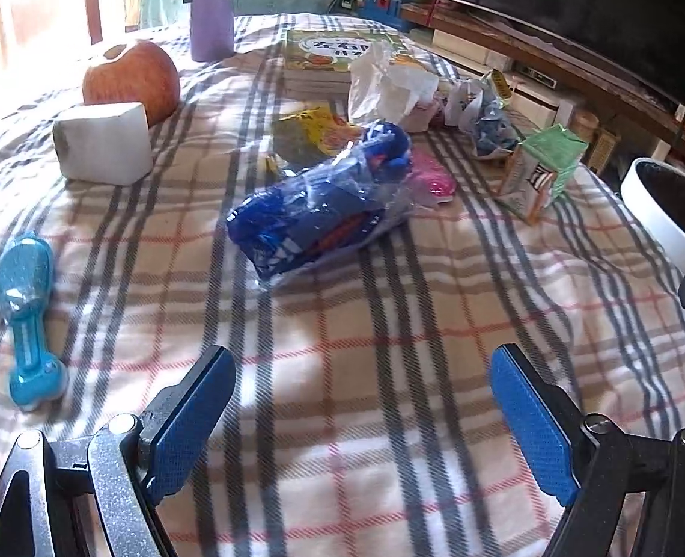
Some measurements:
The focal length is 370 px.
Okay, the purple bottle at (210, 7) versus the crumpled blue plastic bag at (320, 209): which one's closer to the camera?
crumpled blue plastic bag
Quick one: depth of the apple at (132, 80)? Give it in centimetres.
23.8
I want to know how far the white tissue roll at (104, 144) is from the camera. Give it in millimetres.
189
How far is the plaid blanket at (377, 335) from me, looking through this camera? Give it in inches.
6.5
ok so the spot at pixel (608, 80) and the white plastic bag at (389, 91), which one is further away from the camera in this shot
spot at pixel (608, 80)
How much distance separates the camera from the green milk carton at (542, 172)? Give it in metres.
0.201
